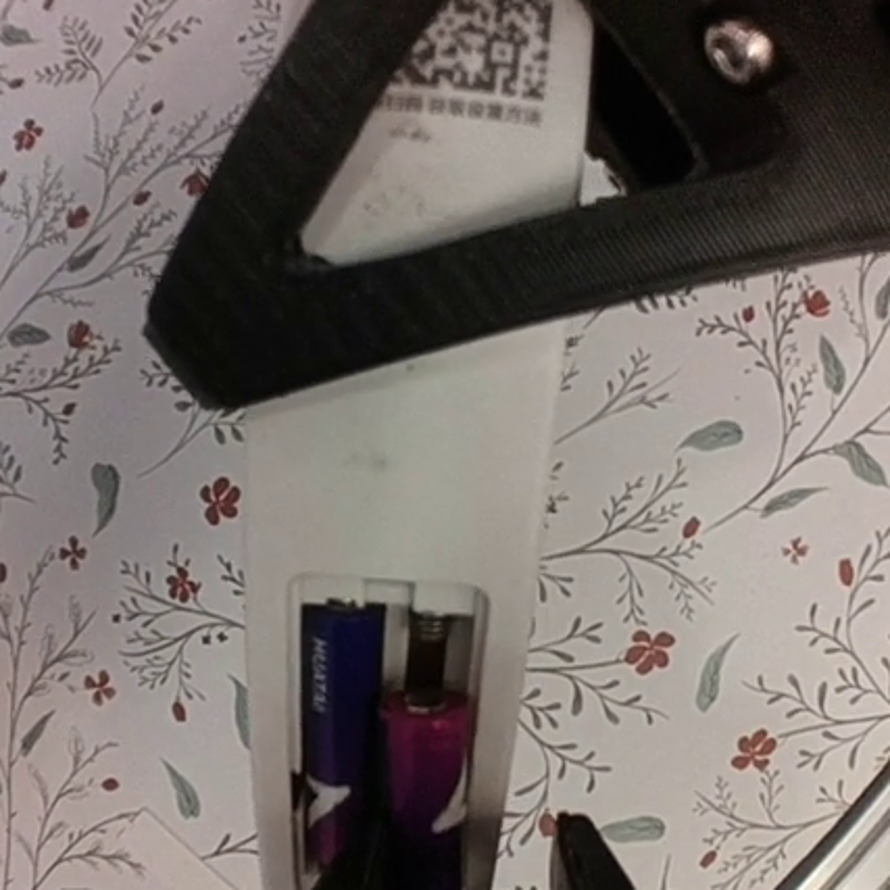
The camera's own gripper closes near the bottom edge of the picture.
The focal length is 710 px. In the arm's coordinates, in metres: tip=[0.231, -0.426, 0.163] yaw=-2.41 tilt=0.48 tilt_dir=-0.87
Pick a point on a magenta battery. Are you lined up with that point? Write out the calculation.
Magenta battery: at (428, 722)
Spot straight below the gripper: (474, 849)
Offset right in the image ≈ -0.005 m
Offset up in the image ≈ 0.022 m
Image right, in the arm's axes = (cos(yaw), sin(yaw)) = (cos(-2.41), sin(-2.41)) = (-0.744, -0.668)
Image up, in the arm's axes = (-sin(yaw), cos(yaw)) = (0.668, -0.744)
Move = offset right · image right + offset up · image up = -0.005 · (-0.744, -0.668) + 0.022 · (0.668, -0.744) = (0.018, -0.013) m
New position = tip + move = (0.231, -0.426) + (0.018, -0.013) = (0.249, -0.439) m
Length of the move = √(0.018² + (-0.013)²) = 0.022 m
Lined up (within 0.02 m)? 0.022 ≥ 0.02, so no
